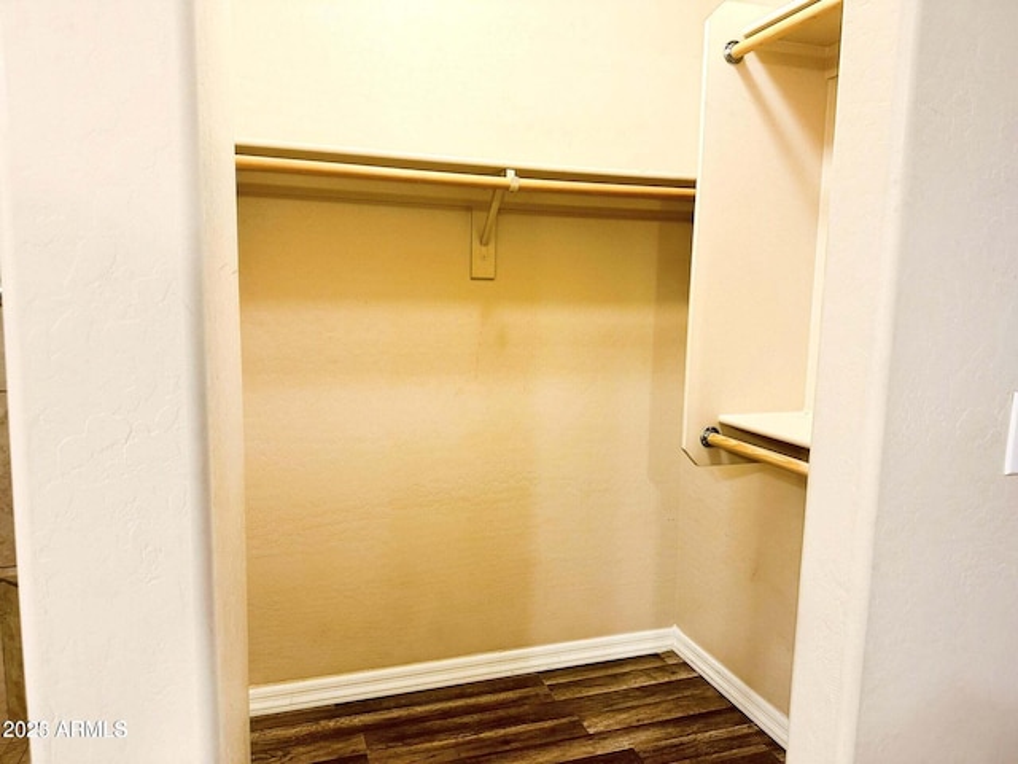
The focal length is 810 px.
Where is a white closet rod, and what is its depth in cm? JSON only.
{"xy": [457, 177], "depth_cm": 241.5}
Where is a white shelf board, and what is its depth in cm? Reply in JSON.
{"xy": [775, 425], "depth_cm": 228.4}
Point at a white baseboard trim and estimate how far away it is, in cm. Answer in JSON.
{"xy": [450, 672], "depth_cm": 288.5}
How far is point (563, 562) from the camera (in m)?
2.983
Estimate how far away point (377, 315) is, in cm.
266.4
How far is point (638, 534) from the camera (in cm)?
307.4
